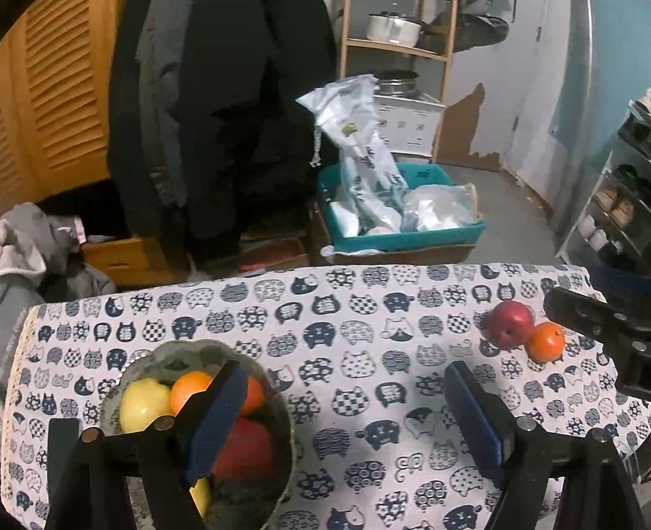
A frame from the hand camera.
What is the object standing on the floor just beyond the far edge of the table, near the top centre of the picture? It is a teal bin holding plastic bags.
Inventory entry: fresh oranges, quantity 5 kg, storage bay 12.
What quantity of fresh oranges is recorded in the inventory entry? 5 kg
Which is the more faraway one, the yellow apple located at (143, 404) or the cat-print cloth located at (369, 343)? The cat-print cloth
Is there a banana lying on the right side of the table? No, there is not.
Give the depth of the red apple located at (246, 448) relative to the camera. About 218mm
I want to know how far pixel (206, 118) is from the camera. About 419mm
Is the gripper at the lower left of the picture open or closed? The gripper is open, with its jaws apart.
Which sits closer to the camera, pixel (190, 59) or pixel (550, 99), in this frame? Pixel (190, 59)
